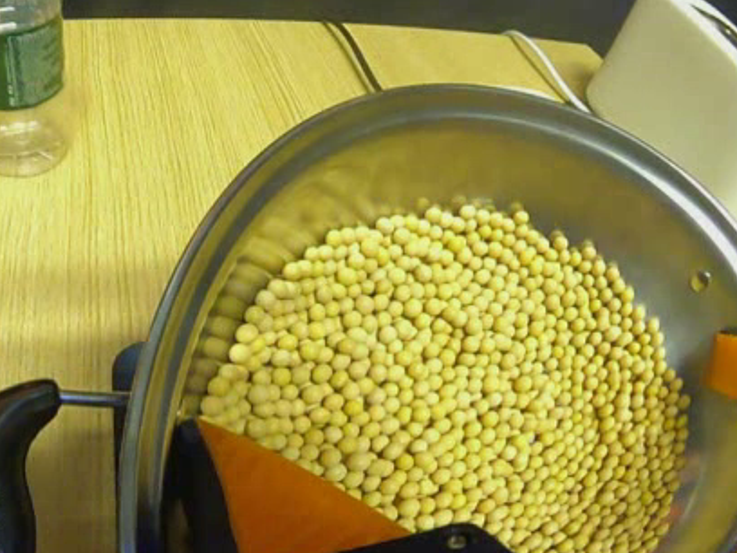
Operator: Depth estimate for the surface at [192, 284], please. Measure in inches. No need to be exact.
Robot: 5 in
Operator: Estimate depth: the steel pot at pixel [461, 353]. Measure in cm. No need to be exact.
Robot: 23 cm
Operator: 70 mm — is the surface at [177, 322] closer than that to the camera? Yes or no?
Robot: no
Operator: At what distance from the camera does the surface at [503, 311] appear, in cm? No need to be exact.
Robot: 25 cm
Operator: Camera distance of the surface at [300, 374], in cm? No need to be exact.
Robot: 19 cm
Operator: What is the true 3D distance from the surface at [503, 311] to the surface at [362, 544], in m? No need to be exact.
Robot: 0.17 m
